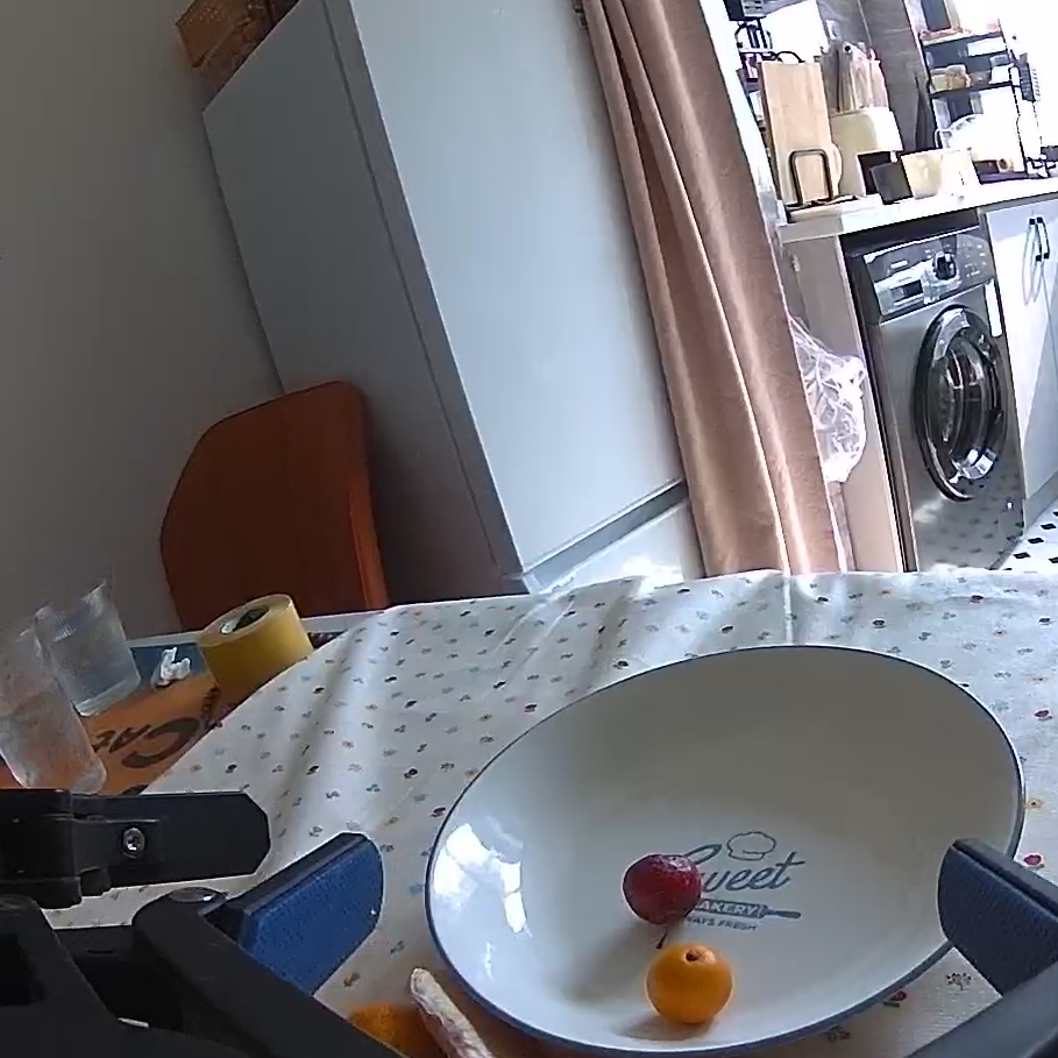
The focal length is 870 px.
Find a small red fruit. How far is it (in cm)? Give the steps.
Position in the image: (660, 886)
Edges: (623, 889), (702, 889)
Apparent span = 702 - 623 = 79 px
Actual span ~ 2.7 cm
Distance from the camera = focal length * actual span / apparent span = 870 * 2.7 / 79 = 29.7 cm
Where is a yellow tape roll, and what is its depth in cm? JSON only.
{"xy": [253, 639], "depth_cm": 57.3}
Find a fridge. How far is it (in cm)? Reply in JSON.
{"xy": [413, 156], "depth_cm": 91.0}
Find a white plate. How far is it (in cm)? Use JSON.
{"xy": [821, 781], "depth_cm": 33.4}
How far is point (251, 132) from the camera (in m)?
1.059
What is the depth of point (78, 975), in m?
0.064
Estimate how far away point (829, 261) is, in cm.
148.6
